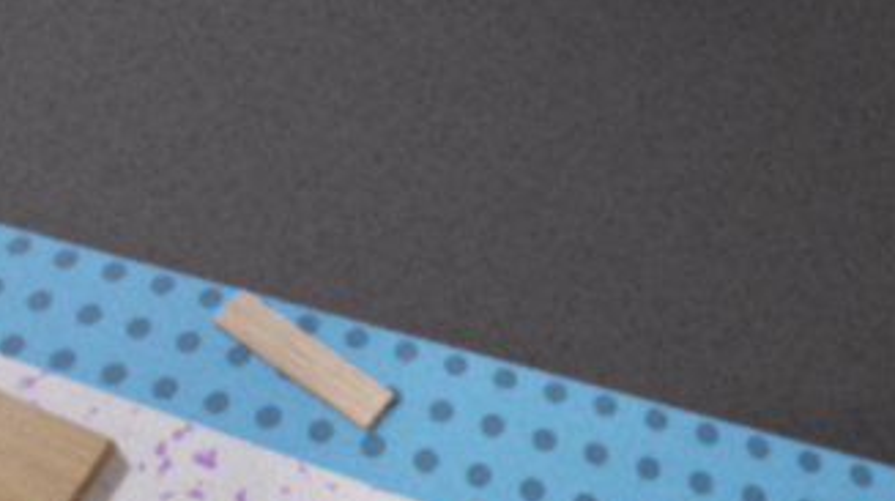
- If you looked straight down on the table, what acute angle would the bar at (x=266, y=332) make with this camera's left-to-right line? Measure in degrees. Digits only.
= 36
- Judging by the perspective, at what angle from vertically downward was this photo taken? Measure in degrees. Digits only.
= 33
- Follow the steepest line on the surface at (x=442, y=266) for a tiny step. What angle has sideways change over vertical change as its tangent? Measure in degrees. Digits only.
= 90
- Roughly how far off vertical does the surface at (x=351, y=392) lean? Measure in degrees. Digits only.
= 90
